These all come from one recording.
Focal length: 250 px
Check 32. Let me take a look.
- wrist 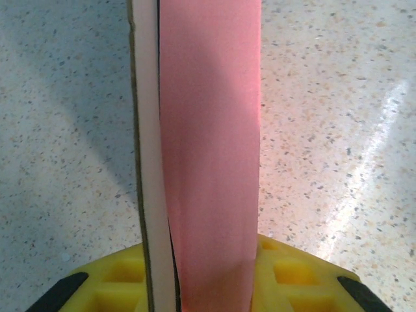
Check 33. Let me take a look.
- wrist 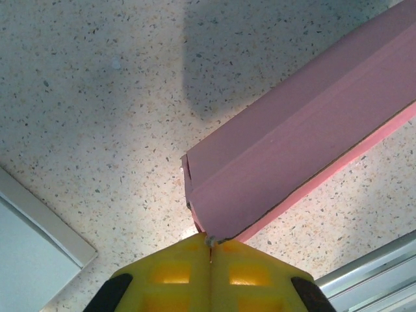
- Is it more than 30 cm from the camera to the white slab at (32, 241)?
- no
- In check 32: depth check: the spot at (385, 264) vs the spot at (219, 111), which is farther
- the spot at (385, 264)
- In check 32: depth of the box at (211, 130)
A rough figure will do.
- 7 cm
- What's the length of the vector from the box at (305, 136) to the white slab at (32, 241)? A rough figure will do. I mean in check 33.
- 23 cm
